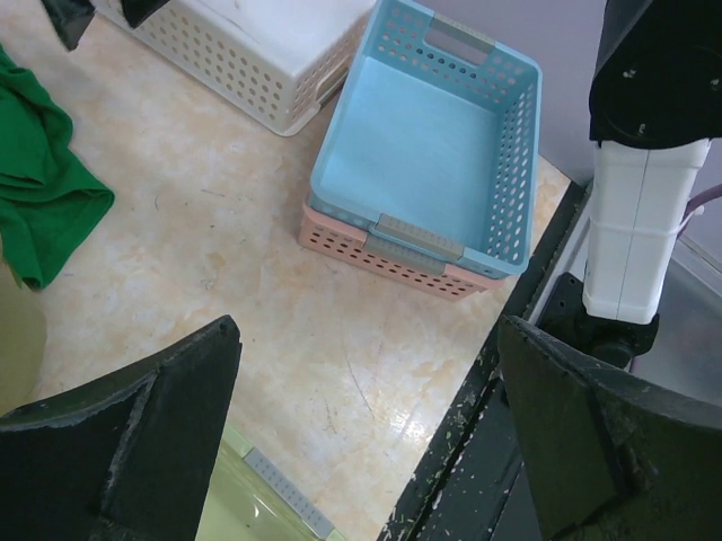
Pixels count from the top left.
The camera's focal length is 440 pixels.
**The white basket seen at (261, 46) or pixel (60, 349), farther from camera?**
white basket seen at (261, 46)

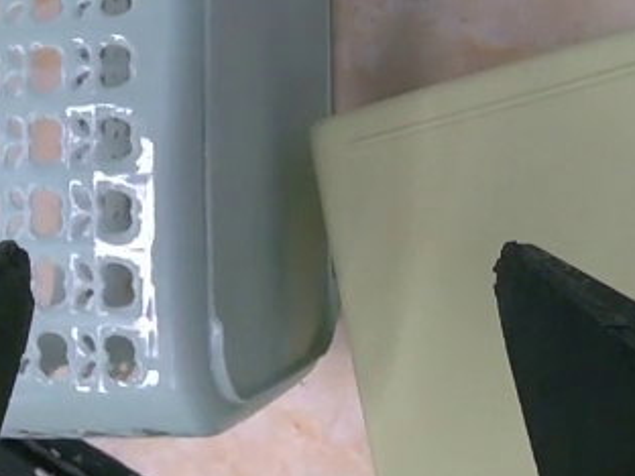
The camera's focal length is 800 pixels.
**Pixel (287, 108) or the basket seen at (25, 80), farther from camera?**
pixel (287, 108)

